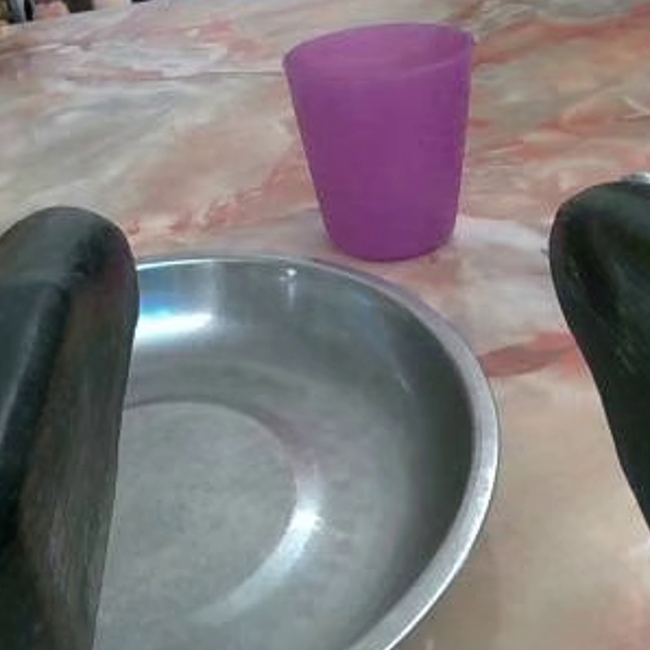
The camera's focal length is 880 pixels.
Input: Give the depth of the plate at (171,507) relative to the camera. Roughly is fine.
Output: 0.24 m or so.
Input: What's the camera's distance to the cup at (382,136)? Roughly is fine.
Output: It's roughly 0.31 m from the lens.
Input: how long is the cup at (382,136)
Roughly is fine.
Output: My estimate is 0.10 m.
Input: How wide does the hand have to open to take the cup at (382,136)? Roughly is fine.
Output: 0.06 m or so.
